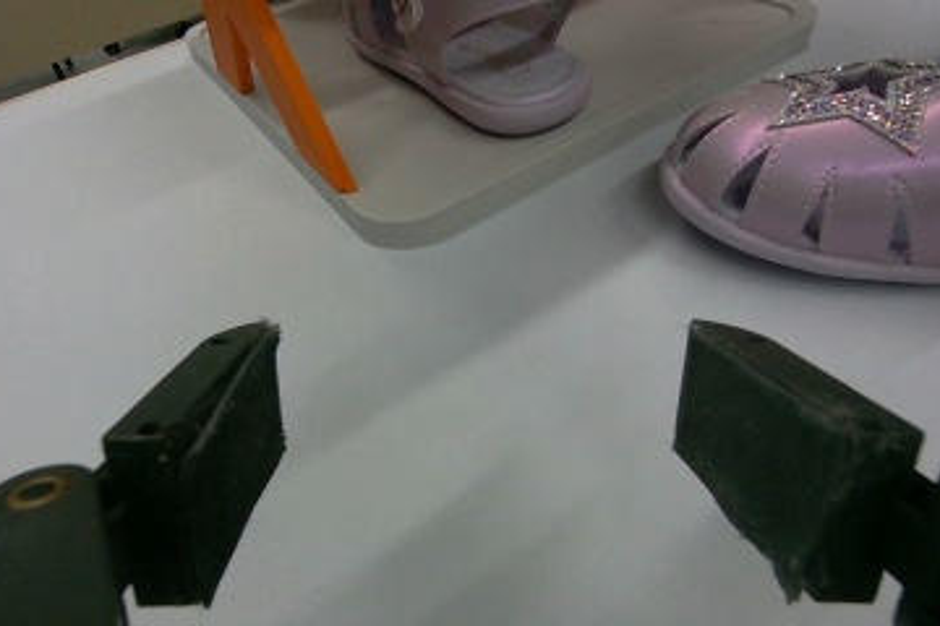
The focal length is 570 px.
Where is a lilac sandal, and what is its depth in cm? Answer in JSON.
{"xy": [821, 168], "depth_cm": 15.0}
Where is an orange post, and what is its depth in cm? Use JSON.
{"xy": [246, 32], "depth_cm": 20.1}
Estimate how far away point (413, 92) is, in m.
0.258
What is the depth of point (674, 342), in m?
0.161
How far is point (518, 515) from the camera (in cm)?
13.3
